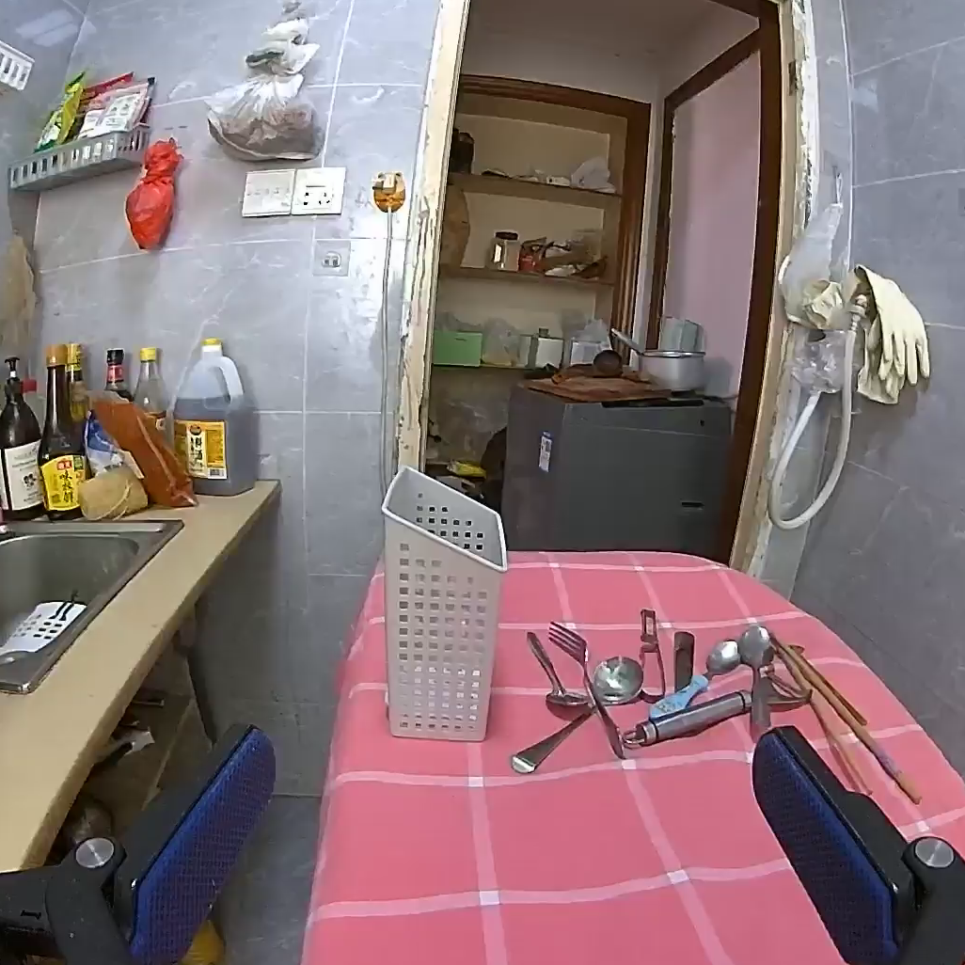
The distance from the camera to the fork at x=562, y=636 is twenty-two inches.
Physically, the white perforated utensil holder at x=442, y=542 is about eight inches in length.
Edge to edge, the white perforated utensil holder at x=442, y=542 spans three inches.
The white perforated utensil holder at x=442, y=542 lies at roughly thirteen inches from the camera.
